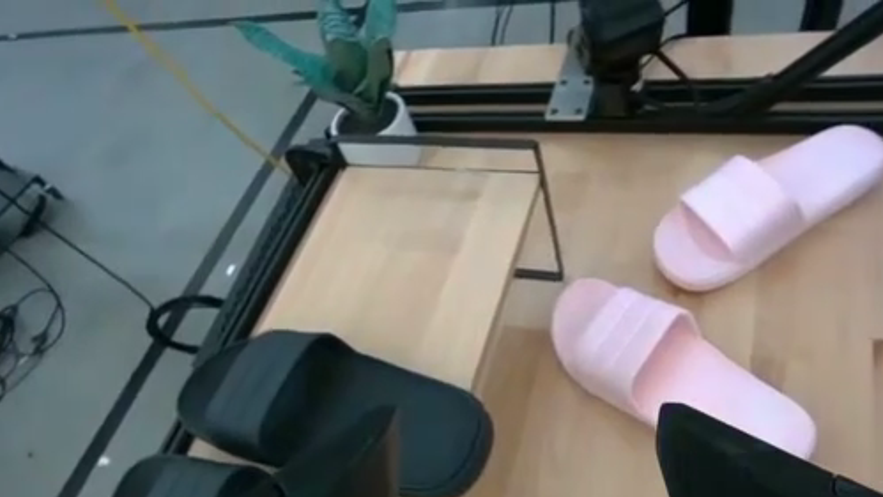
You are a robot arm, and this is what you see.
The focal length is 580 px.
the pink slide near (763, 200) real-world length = 10 inches
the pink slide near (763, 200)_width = 4 inches
